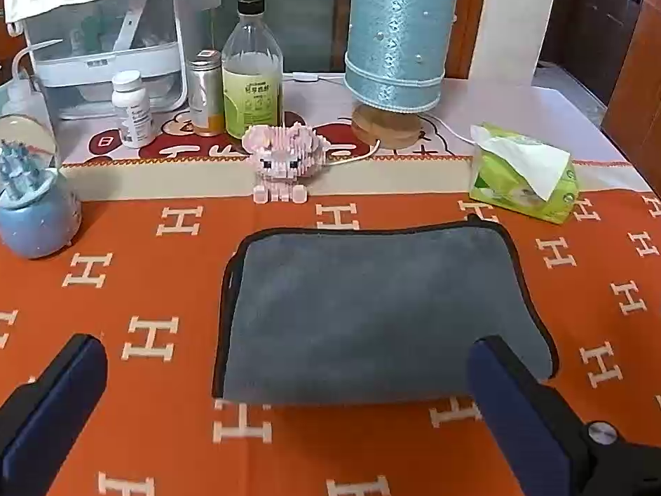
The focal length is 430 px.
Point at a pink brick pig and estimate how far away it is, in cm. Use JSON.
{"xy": [285, 156], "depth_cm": 45.4}
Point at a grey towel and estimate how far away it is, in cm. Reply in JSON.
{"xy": [376, 310], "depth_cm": 36.9}
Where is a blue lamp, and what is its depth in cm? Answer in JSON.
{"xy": [401, 36], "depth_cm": 45.4}
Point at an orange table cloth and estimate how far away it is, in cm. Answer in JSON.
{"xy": [75, 303], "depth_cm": 38.4}
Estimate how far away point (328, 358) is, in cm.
32.8
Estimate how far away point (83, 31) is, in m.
0.557
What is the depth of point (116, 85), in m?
0.511
